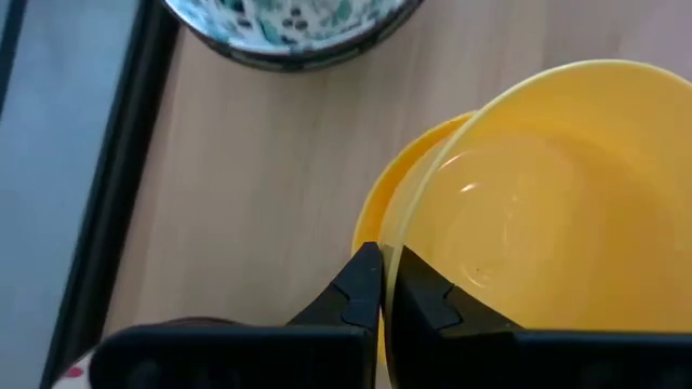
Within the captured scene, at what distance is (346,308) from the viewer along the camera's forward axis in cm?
6.4

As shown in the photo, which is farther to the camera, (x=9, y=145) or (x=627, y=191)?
(x=9, y=145)

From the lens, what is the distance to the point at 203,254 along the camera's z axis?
198mm

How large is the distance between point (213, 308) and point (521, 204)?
0.17 meters

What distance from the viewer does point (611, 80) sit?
0.10 meters

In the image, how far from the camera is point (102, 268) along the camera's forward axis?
23.8 centimetres

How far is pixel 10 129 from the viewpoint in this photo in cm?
96.0

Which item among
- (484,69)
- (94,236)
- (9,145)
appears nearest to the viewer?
(484,69)

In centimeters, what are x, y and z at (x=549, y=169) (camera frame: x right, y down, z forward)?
(7.5, -1.1, 13.0)

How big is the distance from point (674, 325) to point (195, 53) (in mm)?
249

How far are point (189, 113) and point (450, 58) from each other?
0.15 meters

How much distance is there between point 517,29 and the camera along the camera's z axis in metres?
0.18

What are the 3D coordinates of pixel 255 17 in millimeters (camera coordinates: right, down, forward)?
(-51, -98, 189)

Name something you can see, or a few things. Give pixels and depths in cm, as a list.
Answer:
- yellow mini bowl (541, 216): 13.3 cm

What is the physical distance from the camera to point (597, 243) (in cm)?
13.2

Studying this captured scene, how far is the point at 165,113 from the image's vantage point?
20.6cm

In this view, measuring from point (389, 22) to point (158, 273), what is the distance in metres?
0.19

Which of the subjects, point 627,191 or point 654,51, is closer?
point 627,191
